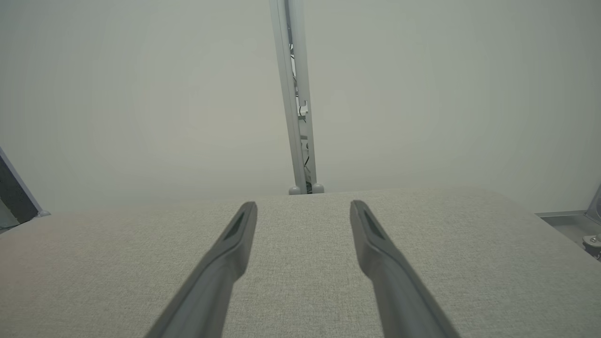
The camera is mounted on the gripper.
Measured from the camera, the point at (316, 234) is 32.8 cm away.
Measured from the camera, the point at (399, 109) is 63.8 cm away.
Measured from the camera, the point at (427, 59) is 57.7 cm away.
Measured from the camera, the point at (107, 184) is 77.9 cm away.
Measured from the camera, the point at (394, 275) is 7.0 cm away.
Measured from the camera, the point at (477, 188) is 43.1 cm away.
